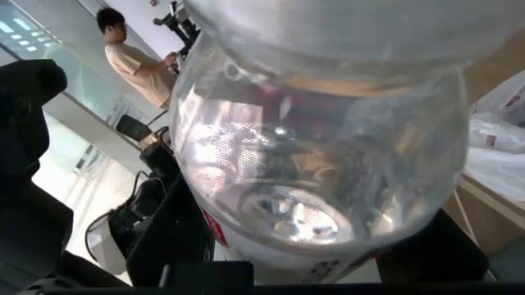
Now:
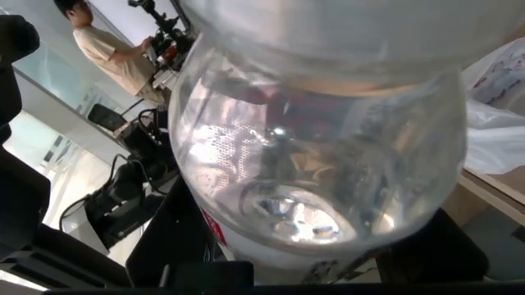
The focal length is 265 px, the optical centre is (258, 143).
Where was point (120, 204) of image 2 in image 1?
[142, 219]
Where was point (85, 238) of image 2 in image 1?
[107, 252]
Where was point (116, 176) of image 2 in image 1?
[138, 192]
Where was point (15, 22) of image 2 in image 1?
[47, 66]
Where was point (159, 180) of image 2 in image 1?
hidden
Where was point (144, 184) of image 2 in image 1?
hidden
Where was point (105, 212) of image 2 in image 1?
[127, 227]
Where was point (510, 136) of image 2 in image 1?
out of view
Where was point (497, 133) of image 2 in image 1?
out of view
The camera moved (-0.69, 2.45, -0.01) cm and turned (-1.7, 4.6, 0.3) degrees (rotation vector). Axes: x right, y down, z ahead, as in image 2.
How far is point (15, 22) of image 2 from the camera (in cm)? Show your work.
In image 1: (47, 66)
Lens distortion: small
Without the rotation = (47, 66) rotated by (1.7, -4.6, -0.3) degrees = (7, 53)
Shift in y = 53 − 22 = 31 px
Pixels from centre = 53 − 143 = -90 px
Depth = (focal length × move down − pixels from centre × move ahead) ÷ shift = (265 × 2.45 − (-90) × (-0.01)) ÷ 31 = (649.25 − 0.9) ÷ 31 = 648.35 ÷ 31 = 20.9 cm
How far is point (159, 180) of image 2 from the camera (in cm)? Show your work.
In image 1: hidden, so can't triangulate
Depth ≈ 57.3 cm
